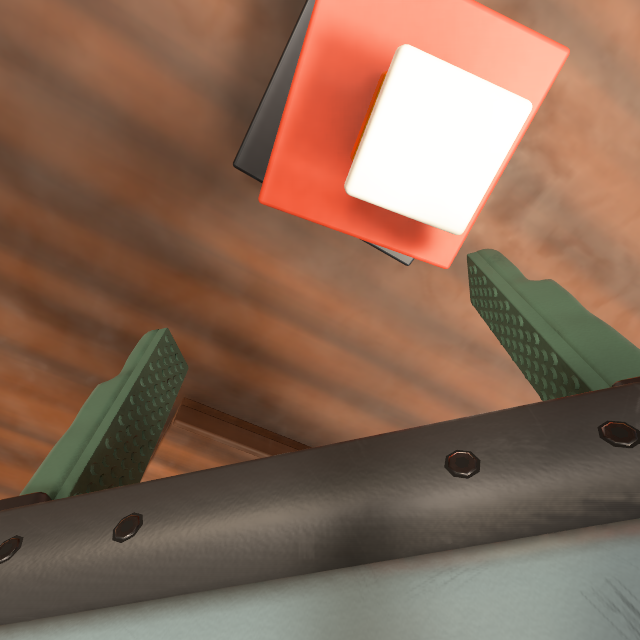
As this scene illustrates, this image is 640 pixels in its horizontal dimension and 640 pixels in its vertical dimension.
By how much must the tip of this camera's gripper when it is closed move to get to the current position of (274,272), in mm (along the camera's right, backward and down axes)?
(-28, -109, -28)

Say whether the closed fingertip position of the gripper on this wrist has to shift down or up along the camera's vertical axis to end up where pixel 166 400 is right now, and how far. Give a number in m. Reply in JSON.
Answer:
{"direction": "down", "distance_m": 0.030}

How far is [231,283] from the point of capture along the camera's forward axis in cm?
26.5

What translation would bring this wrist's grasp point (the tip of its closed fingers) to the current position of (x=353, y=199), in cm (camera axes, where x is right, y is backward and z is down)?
(1.5, -1.6, -4.8)

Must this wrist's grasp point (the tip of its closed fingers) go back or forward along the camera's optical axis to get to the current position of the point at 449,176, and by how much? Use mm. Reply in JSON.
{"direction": "back", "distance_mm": 34}

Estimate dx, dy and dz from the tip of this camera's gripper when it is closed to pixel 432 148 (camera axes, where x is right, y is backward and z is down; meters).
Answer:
(0.032, 0.038, -0.046)

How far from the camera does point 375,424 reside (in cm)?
33.0

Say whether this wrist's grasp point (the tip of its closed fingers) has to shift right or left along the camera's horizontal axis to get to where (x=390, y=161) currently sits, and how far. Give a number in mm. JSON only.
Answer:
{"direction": "right", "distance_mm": 21}

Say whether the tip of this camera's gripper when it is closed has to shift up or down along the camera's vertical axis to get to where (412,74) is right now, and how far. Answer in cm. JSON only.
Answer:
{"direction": "up", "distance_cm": 6.1}

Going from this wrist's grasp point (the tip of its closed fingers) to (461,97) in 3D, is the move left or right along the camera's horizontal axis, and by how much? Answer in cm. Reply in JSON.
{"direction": "right", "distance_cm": 3.8}

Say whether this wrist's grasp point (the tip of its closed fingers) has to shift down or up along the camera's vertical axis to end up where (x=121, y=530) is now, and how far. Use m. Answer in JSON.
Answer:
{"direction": "down", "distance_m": 0.034}

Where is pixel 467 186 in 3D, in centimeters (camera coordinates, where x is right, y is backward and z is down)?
(4.3, -12.0, -3.9)

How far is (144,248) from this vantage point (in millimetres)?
252

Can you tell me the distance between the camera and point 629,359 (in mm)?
81

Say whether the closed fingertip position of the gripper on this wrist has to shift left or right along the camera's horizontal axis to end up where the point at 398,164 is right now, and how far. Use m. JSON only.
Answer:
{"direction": "right", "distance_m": 0.023}

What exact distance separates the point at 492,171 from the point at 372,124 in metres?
0.037

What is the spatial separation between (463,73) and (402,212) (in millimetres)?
38

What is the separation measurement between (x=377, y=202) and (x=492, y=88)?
0.041 meters

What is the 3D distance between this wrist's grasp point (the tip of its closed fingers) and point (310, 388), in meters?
0.166

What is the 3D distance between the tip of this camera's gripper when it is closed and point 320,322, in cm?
12.8
